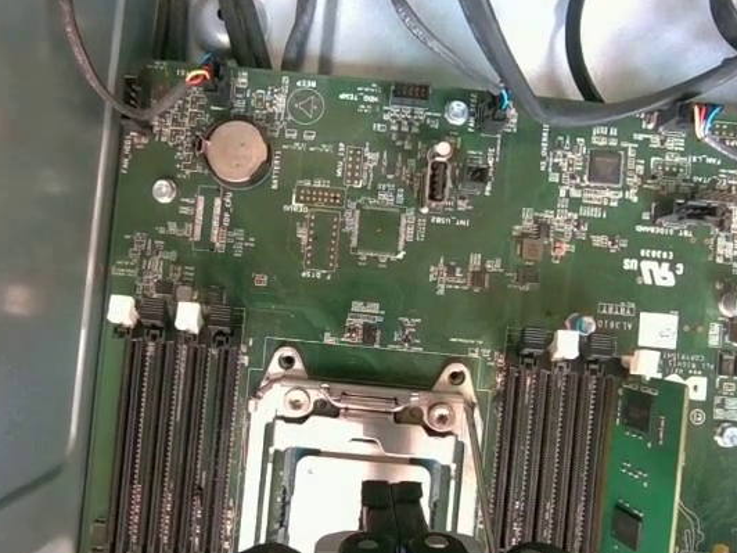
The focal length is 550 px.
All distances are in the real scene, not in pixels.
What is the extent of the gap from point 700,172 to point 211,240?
166 mm

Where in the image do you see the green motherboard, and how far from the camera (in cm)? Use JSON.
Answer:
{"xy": [377, 272], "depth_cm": 18.3}

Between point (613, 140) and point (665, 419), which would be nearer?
point (665, 419)

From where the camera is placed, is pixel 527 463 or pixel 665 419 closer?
pixel 665 419

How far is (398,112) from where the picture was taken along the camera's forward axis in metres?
0.186

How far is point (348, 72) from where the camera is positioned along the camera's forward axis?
0.201 metres

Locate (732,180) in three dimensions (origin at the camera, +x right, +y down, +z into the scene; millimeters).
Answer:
(123, -32, 187)

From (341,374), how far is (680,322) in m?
0.115

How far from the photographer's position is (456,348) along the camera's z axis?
0.596 feet

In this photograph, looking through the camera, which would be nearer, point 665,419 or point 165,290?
point 665,419

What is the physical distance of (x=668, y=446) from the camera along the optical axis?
151 millimetres

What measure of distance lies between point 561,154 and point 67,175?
0.155 m

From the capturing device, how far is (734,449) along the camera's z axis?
18.2cm

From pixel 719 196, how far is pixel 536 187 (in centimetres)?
6.2

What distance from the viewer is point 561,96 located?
199 millimetres

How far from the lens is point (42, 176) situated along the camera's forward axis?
0.145m

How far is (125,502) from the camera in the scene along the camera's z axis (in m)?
0.174

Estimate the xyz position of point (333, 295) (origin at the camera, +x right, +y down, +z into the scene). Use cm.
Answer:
(-1.2, 0.6, 18.2)
